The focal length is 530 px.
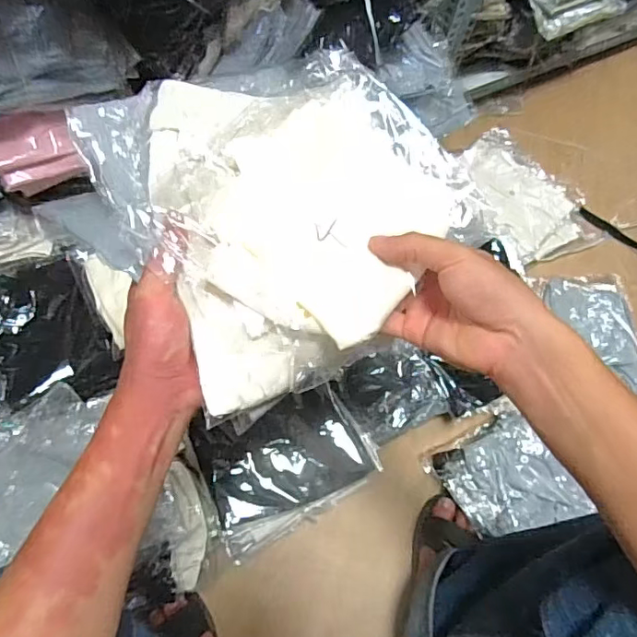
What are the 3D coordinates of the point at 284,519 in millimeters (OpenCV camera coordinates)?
(-47, 275, 747)

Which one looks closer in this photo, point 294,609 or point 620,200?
point 294,609

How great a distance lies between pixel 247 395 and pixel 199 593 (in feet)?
1.713

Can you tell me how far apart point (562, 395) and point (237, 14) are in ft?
2.638

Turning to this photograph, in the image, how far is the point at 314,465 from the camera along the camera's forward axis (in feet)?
2.480

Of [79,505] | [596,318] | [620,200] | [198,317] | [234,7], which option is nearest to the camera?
[79,505]

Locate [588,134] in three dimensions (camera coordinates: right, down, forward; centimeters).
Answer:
(61.1, -41.7, 118.3)

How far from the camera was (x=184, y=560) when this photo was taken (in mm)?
669

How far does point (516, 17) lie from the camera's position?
3.299 feet

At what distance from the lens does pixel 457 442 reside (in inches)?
34.02

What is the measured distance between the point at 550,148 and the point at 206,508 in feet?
3.235

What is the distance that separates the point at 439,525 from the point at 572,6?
0.974m

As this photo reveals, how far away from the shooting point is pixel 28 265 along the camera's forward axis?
84.9cm

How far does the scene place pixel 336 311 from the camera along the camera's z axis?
376 millimetres

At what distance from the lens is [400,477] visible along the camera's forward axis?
2.817 feet

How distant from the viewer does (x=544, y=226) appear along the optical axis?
100.1 cm

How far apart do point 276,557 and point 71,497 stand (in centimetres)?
53.3

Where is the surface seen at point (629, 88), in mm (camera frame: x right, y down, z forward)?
(740, -547, 1241)

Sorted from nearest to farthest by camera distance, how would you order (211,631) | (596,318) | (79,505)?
(79,505), (211,631), (596,318)

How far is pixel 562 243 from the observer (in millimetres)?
1029

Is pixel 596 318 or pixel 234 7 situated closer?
pixel 234 7

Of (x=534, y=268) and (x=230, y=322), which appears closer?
(x=230, y=322)

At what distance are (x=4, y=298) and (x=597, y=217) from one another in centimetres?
109.5
